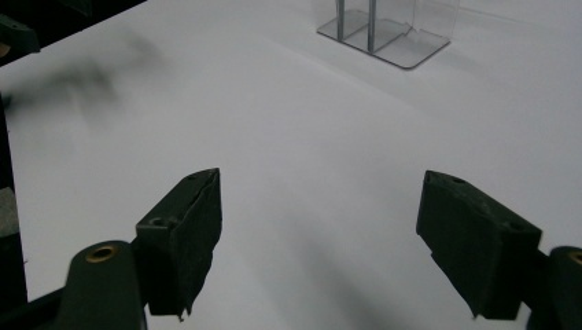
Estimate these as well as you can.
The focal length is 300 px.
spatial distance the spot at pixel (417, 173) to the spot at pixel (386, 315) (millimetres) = 86
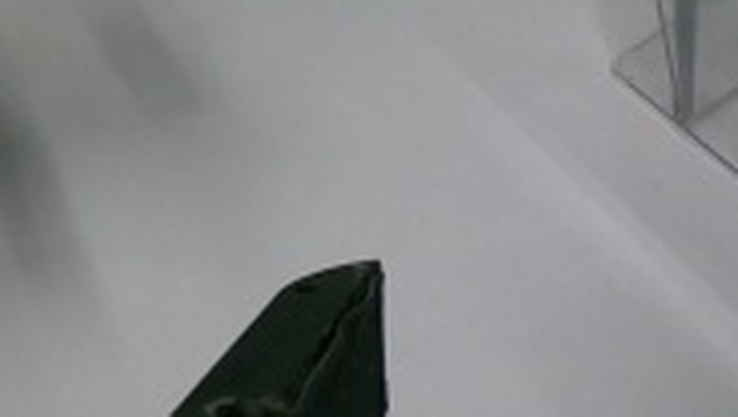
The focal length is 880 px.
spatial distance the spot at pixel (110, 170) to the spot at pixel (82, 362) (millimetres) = 89
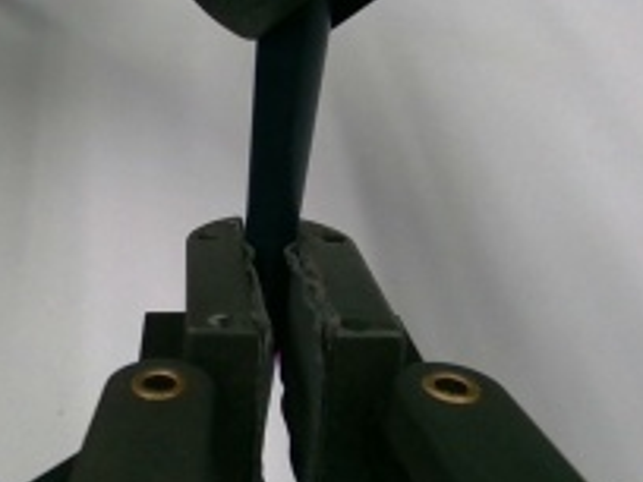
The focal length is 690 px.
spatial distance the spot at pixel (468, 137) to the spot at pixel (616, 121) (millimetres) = 52
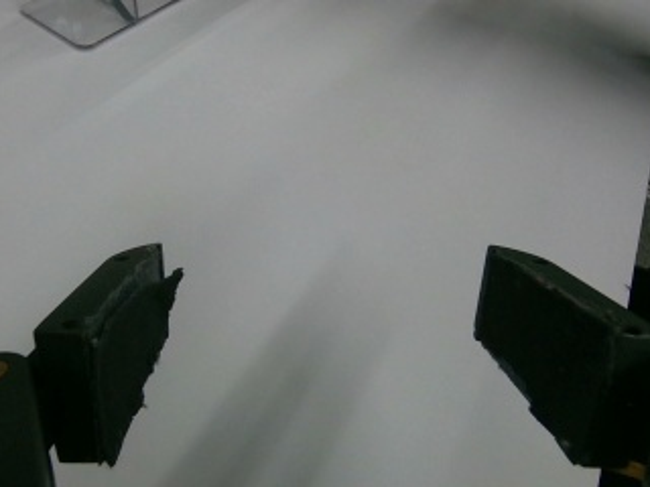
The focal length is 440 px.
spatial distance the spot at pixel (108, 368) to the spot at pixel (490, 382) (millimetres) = 164
